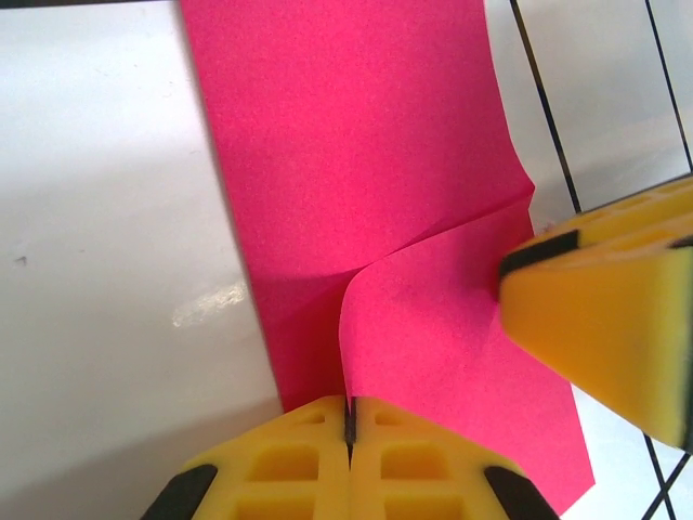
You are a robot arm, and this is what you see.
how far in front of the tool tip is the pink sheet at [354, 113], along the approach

4.3 cm.

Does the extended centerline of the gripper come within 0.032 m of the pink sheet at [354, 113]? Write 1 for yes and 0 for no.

0

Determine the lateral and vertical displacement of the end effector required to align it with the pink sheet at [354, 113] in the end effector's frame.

0.1 cm to the right, then 5.8 cm up.

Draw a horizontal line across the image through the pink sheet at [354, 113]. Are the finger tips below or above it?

Below.

